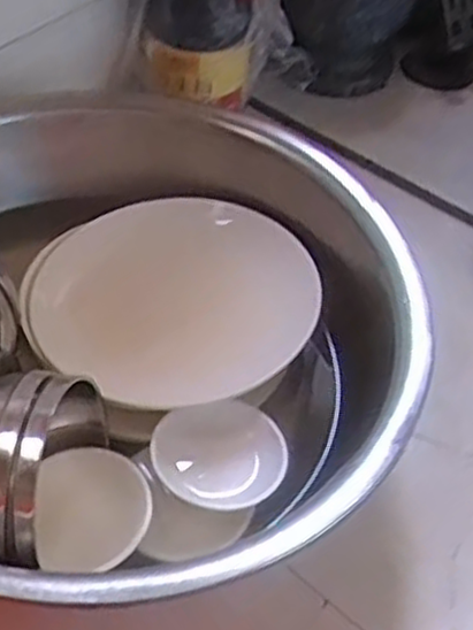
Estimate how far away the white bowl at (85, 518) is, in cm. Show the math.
Edges: (90, 447), (90, 574)
Actual size ≈ 8.9 cm
Size in pixels = 574 - 447 = 127 px
Focal length ≈ 850 px
Distance from the camera = focal length · actual size / size in pixels = 850 · 8.9 / 127 = 59.6 cm
